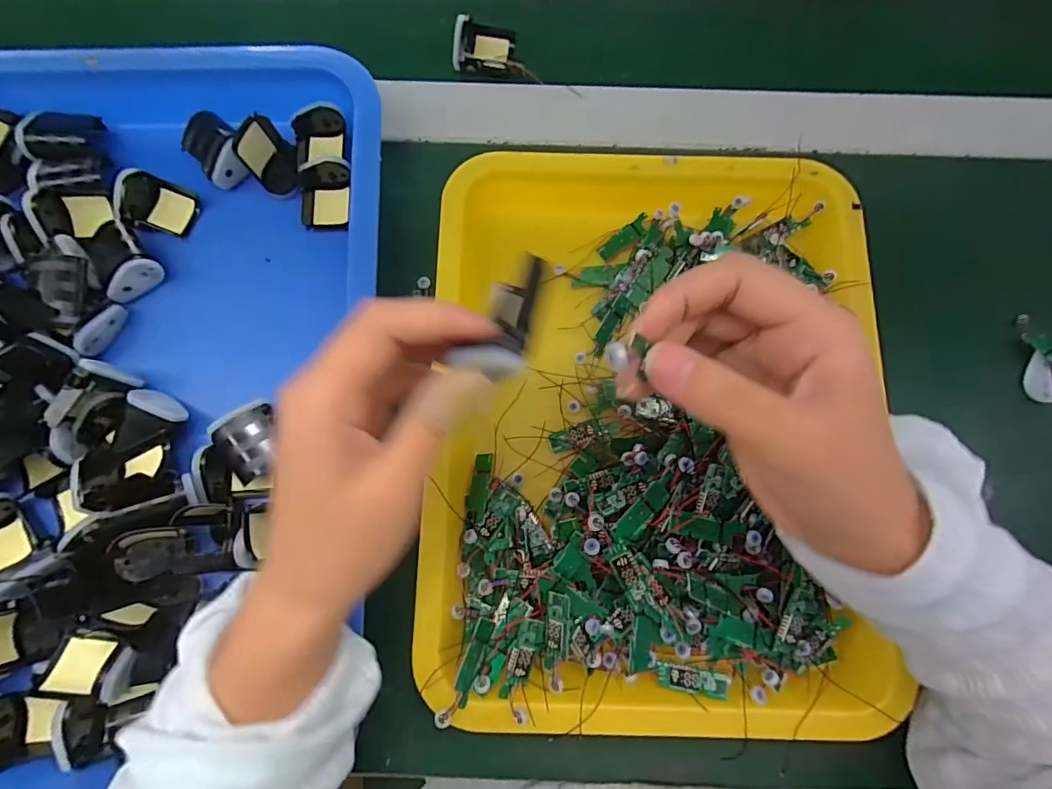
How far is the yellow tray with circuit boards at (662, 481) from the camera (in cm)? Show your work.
Edges: (655, 154), (655, 737)
Physical size ≈ 34.1 cm
Size in pixels = 737 - 154 = 583 px
Focal length ≈ 480 px
Distance = focal length · physical size / size in pixels = 480 · 34.1 / 583 = 28.1 cm
